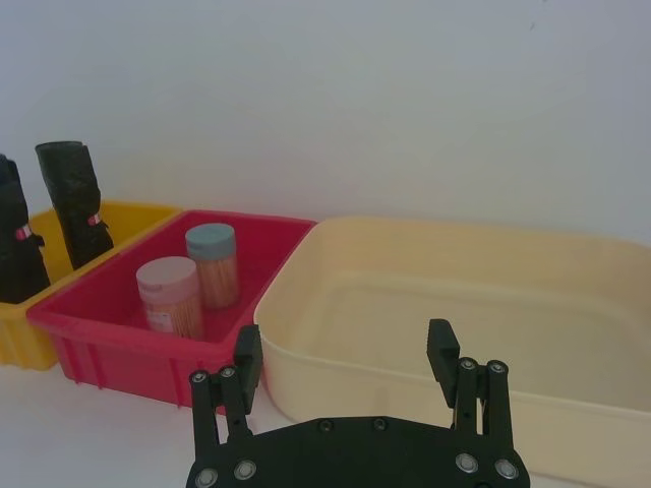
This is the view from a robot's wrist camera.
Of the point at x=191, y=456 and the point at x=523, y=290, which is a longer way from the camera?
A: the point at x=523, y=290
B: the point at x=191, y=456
A
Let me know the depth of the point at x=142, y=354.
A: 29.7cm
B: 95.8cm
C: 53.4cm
A
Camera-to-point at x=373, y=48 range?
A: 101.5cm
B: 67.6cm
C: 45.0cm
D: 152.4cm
C
